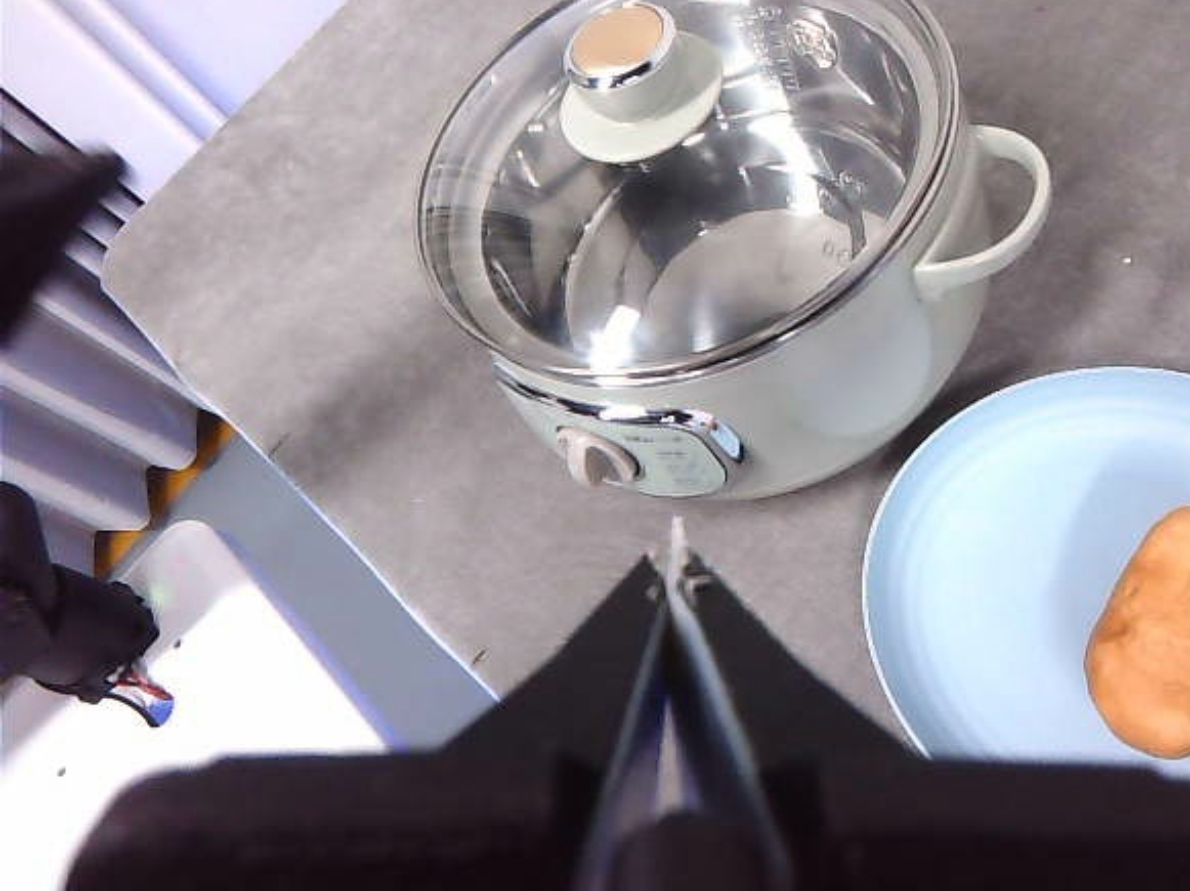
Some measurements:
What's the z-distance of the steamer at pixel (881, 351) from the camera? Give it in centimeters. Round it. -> 37
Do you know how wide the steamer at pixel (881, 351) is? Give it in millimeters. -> 233
